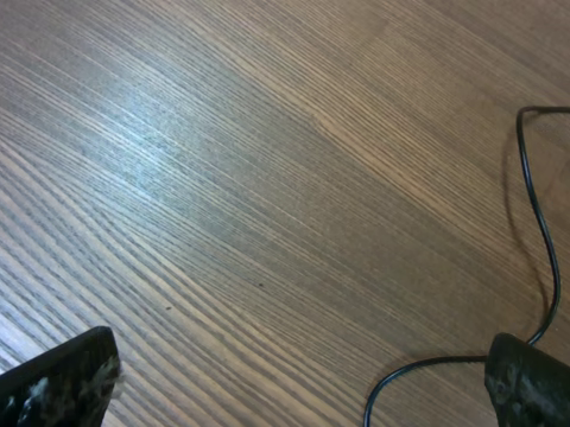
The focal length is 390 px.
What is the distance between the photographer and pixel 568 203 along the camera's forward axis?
0.860 ft

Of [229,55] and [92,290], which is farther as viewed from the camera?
[229,55]

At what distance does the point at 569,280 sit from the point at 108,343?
28.6 cm

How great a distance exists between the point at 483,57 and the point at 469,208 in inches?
4.62

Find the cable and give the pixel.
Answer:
(544,231)

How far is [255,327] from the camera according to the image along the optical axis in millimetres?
228

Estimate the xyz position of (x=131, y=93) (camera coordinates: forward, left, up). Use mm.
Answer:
(246, 96, 75)

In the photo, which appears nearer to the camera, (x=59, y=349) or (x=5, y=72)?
(x=59, y=349)

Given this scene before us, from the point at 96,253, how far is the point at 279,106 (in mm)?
143

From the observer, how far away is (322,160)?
0.821 feet

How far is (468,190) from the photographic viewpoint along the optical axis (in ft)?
0.841

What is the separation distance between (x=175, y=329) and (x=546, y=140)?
0.935ft

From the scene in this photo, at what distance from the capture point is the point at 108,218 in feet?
0.760

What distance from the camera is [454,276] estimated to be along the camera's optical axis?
0.801 ft

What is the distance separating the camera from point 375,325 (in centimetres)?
23.4

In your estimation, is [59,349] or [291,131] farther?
[291,131]

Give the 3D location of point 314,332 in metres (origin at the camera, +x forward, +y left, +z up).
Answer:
(0.230, -0.018, -0.072)

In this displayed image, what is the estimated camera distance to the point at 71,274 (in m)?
0.225
